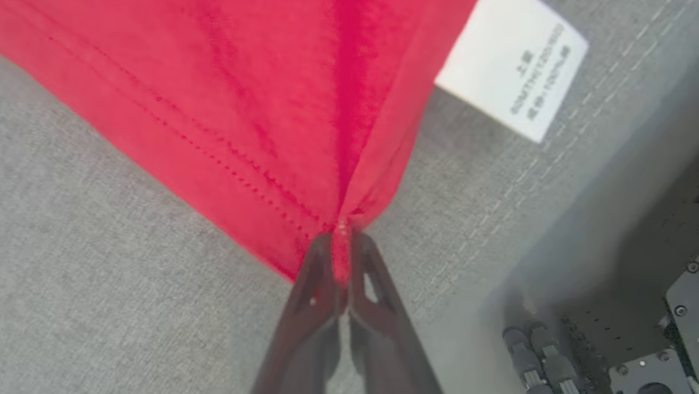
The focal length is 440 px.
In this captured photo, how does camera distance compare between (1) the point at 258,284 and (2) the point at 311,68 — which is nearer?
(2) the point at 311,68

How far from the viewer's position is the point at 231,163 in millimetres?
134

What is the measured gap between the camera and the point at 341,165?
0.12 metres

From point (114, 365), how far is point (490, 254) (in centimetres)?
13.4

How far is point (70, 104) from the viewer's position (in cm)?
14.1

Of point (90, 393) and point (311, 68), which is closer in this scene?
point (311, 68)

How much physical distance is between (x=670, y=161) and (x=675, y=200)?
0.01m

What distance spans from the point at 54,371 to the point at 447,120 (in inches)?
6.33

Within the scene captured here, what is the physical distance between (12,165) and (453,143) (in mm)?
146

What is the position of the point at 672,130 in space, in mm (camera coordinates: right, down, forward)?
(99, -20, 131)

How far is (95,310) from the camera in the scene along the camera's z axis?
5.82 inches

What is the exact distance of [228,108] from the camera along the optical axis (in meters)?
0.13

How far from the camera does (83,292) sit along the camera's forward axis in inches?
5.81

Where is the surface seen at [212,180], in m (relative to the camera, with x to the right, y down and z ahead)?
(-0.043, -0.005, 0.137)

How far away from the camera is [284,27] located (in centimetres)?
12.5

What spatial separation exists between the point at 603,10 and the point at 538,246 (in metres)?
0.07

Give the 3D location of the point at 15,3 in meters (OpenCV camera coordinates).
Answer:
(-0.108, -0.063, 0.140)

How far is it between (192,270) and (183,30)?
7.5 centimetres

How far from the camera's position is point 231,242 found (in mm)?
141

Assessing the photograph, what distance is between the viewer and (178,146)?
0.14m
